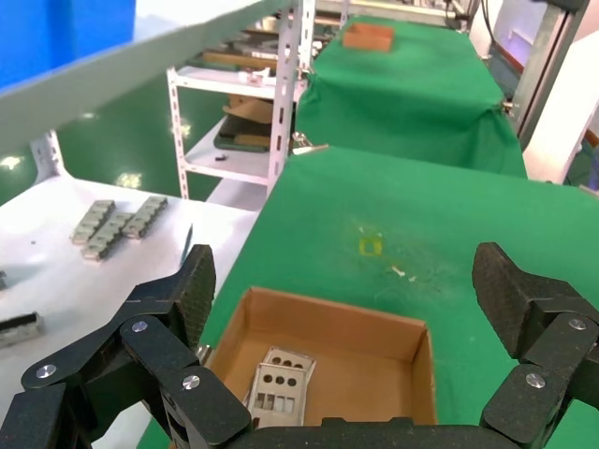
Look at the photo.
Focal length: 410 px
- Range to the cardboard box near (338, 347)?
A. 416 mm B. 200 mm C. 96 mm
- A
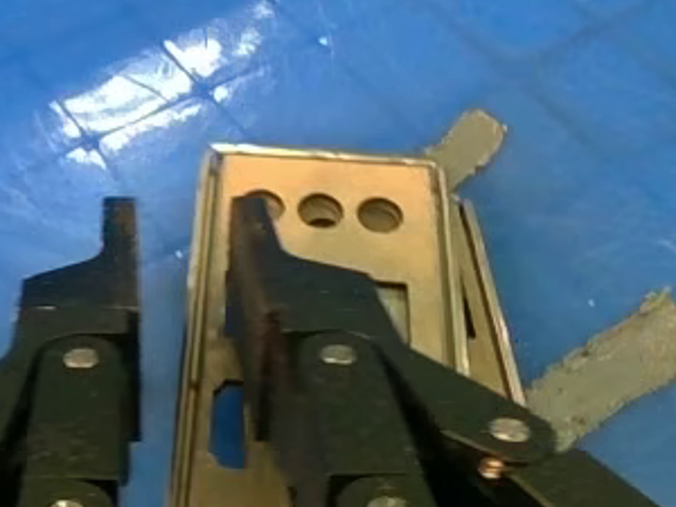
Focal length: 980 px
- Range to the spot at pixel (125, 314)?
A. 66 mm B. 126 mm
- B
